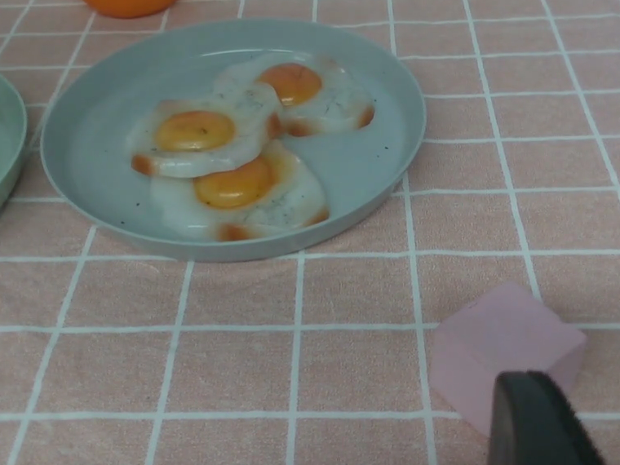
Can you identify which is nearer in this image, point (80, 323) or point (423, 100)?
point (80, 323)

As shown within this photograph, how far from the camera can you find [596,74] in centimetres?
40.9

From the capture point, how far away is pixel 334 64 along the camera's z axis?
1.359ft

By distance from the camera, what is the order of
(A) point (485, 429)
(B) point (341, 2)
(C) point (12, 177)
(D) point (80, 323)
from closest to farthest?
(A) point (485, 429) < (D) point (80, 323) < (C) point (12, 177) < (B) point (341, 2)

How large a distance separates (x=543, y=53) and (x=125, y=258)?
0.867 ft

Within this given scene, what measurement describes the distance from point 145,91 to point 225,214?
0.116 metres

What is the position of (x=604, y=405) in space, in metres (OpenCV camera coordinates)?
(0.103, 0.060, 0.259)

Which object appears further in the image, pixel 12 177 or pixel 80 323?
pixel 12 177

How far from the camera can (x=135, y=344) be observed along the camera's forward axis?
28.7 cm

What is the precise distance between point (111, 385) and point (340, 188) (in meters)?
0.137

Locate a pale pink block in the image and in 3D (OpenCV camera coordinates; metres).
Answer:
(501, 348), at (0.060, 0.037, 0.233)

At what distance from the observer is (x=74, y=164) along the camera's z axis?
1.171 feet

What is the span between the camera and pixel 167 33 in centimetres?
42.0

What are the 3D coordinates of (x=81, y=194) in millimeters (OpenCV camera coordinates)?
(-106, -17, 342)

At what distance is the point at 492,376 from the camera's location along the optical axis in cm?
22.6

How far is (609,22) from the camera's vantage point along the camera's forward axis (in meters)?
0.448

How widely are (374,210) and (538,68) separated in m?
0.150

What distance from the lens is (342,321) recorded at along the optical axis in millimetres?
290
